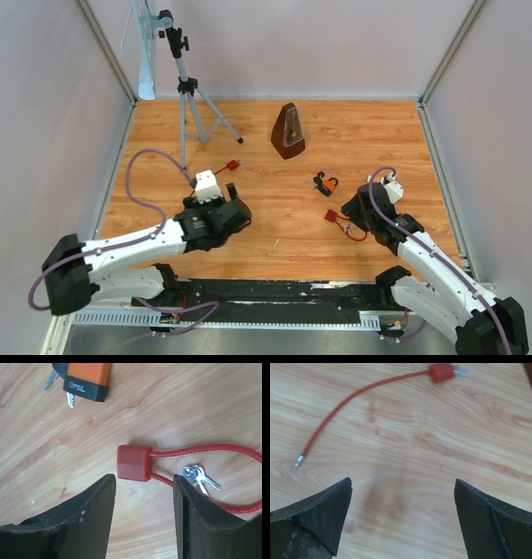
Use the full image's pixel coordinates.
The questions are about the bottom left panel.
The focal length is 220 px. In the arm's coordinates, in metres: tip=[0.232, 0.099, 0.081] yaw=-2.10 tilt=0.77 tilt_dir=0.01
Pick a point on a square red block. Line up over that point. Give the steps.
Square red block: at (134, 462)
Where the gripper would land: (177, 456)
Gap right in the image ≈ -0.036 m
Gap up in the image ≈ -0.005 m
Image right, in the arm's axes = (cos(yaw), sin(yaw)) = (cos(-2.10), sin(-2.10)) = (-0.505, -0.863)
Image up, in the arm's axes = (-sin(yaw), cos(yaw)) = (0.863, -0.505)
Move = gap right × image right + gap up × image up = -0.036 × (-0.505, -0.863) + (-0.005) × (0.863, -0.505) = (0.014, 0.034) m
New position = tip + move = (0.232, 0.099) + (0.014, 0.034) = (0.246, 0.133) m
Distance to move = √(0.014² + 0.034²) = 0.037 m
Lined up already (within 0.02 m)? 0.037 ≥ 0.02, so no
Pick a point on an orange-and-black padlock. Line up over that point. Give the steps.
Orange-and-black padlock: at (88, 377)
Where the gripper would land: (177, 456)
Gap right in the image ≈ -0.081 m
Gap up in the image ≈ 0.074 m
Image right, in the arm's axes = (cos(yaw), sin(yaw)) = (cos(-2.10), sin(-2.10)) = (-0.505, -0.863)
Image up, in the arm's axes = (-sin(yaw), cos(yaw)) = (0.863, -0.505)
Move = gap right × image right + gap up × image up = -0.081 × (-0.505, -0.863) + 0.074 × (0.863, -0.505) = (0.105, 0.033) m
New position = tip + move = (0.232, 0.099) + (0.105, 0.033) = (0.337, 0.132) m
Distance to move = √(0.105² + 0.033²) = 0.110 m
Lined up already (within 0.02 m)? 0.110 ≥ 0.02, so no
